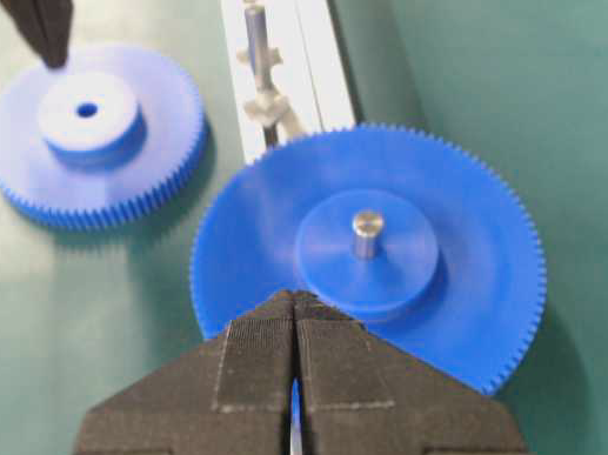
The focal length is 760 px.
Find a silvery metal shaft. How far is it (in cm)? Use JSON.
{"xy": [367, 222], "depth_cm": 29.4}
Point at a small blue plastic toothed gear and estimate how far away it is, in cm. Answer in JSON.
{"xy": [93, 141], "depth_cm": 38.4}
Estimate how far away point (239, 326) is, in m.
0.13
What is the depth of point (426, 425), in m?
0.09
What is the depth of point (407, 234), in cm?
31.0
